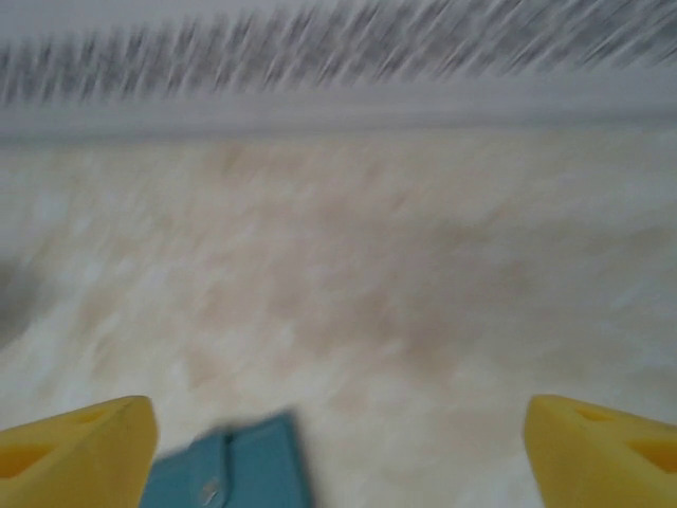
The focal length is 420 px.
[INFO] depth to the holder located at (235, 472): 9.9 inches.
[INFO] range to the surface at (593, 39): 13.4 inches.
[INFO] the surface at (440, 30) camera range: 14.0 inches.
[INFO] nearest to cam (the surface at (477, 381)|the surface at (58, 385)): The surface at (477, 381).
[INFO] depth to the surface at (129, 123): 19.7 inches.
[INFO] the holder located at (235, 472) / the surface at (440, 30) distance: 14.8 inches.
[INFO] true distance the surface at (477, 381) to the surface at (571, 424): 7.8 inches.
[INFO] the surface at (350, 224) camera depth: 14.0 inches.
